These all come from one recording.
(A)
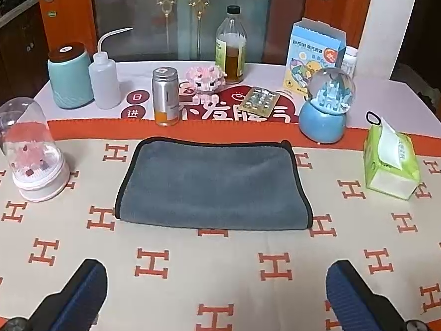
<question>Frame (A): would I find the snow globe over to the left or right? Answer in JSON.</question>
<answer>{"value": "right"}</answer>
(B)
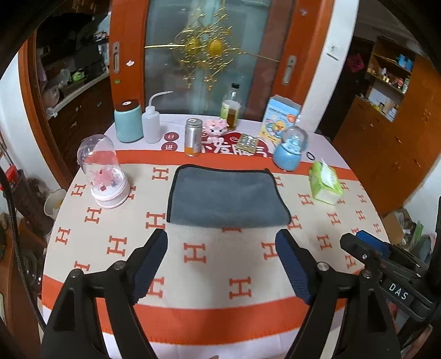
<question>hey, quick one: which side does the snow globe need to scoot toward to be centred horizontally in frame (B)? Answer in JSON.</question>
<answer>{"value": "right"}</answer>
